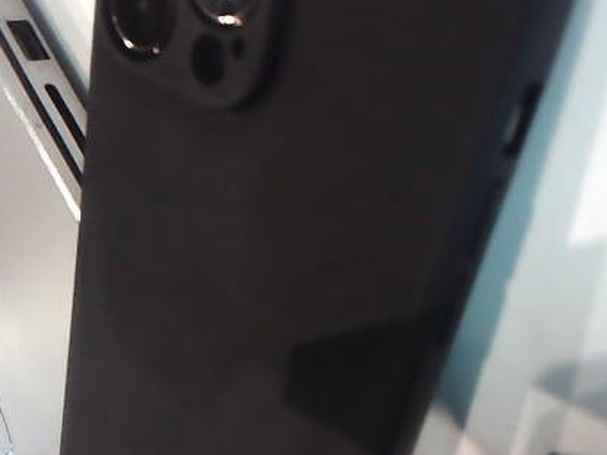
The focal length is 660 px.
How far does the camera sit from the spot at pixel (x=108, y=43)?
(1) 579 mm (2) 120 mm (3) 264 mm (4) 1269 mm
(2) 120 mm
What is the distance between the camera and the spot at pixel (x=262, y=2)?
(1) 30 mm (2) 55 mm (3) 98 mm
(3) 98 mm
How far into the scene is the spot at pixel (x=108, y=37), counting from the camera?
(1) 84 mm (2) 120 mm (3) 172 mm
(2) 120 mm
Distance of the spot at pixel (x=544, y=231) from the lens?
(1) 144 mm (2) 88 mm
(2) 88 mm
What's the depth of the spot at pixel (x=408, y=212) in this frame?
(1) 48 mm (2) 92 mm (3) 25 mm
(2) 92 mm
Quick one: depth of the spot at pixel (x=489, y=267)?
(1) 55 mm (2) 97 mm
(2) 97 mm
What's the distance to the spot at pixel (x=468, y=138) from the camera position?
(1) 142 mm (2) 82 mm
(2) 82 mm
